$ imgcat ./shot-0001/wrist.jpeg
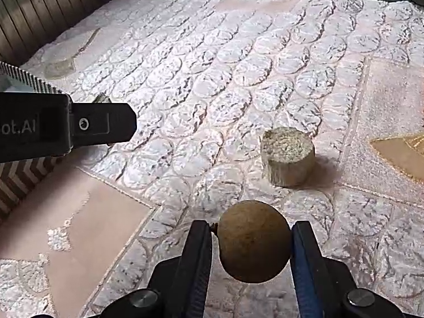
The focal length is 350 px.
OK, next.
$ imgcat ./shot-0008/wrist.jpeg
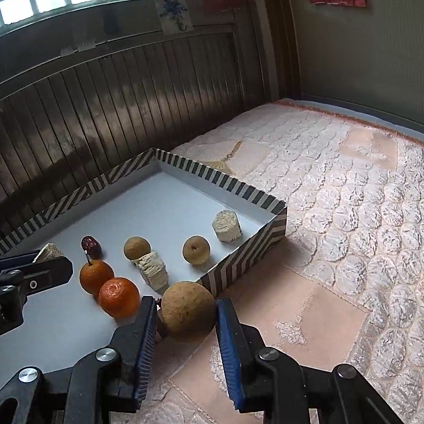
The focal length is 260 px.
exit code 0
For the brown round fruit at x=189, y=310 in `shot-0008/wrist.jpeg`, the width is 1.0 inches.
